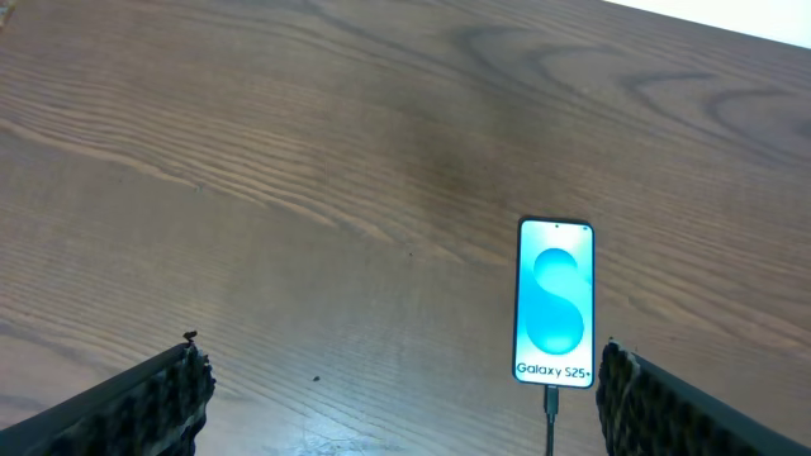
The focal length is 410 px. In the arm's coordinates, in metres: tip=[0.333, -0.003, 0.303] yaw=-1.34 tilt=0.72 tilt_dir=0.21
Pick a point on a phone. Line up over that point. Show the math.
Phone: at (553, 340)
Going straight down, the gripper lands at: (401, 346)
Gap right in the picture ~ 0.144 m
Gap up in the picture ~ 0.007 m
Picture right, in the arm's axes = (cos(yaw), sin(yaw)) = (cos(-1.34), sin(-1.34)) = (0.229, -0.973)
Picture up, in the arm's axes = (-sin(yaw), cos(yaw)) = (0.973, 0.229)
Move = gap right * picture right + gap up * picture up = 0.144 * (0.229, -0.973) + 0.007 * (0.973, 0.229) = (0.040, -0.139) m
New position = tip + move = (0.333, -0.003) + (0.040, -0.139) = (0.373, -0.142) m
Length of the move = sqrt(0.040**2 + (-0.139)**2) = 0.145 m
Already lined up (within 0.02 m)? 0.145 >= 0.02, so no
